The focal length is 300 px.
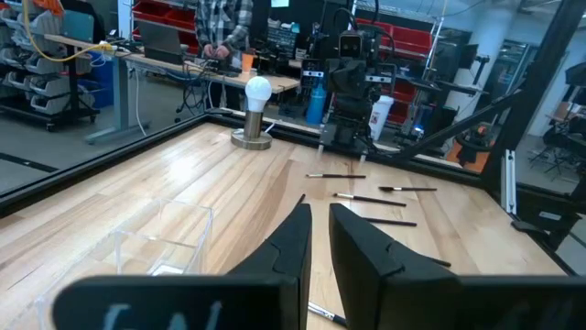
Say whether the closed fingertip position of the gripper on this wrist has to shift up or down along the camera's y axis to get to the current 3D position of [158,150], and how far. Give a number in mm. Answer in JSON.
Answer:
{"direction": "up", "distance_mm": 52}

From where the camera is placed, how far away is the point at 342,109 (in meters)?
0.715

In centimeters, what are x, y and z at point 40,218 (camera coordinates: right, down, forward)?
(-29.1, 5.8, 33.6)

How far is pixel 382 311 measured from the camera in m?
0.061

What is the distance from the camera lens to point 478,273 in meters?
0.400

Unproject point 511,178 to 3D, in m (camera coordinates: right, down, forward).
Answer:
(0.477, 0.023, 0.650)

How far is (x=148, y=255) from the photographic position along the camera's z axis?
1.046 ft

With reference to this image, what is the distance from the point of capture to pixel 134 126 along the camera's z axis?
9.041ft

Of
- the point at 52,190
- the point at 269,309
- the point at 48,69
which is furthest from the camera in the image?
the point at 48,69

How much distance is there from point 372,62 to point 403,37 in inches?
142.08

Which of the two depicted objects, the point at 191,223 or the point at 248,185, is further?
the point at 248,185

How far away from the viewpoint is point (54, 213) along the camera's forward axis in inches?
13.77

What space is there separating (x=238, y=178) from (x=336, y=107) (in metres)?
0.326

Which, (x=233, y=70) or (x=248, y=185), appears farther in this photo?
(x=233, y=70)

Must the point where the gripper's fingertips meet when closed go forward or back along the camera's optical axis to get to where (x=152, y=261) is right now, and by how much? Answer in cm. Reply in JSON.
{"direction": "forward", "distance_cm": 20.2}

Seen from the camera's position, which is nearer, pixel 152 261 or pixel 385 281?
pixel 385 281

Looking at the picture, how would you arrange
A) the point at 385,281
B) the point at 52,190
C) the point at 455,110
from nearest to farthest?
the point at 385,281
the point at 52,190
the point at 455,110

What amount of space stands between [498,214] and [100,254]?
68.4 centimetres

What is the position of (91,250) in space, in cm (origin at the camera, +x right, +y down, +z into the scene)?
(-20.5, 8.3, 29.4)

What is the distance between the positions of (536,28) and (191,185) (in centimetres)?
439.9

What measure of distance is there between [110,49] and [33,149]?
0.930 meters

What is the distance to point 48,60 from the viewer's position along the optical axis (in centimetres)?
219.3

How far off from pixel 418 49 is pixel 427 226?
3.738 m

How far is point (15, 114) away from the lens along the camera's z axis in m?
2.493

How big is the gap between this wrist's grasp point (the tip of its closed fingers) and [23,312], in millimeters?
280

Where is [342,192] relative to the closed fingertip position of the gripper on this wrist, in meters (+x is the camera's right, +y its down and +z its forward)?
(0.078, 0.026, 0.443)

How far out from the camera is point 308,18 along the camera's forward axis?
12.194 ft
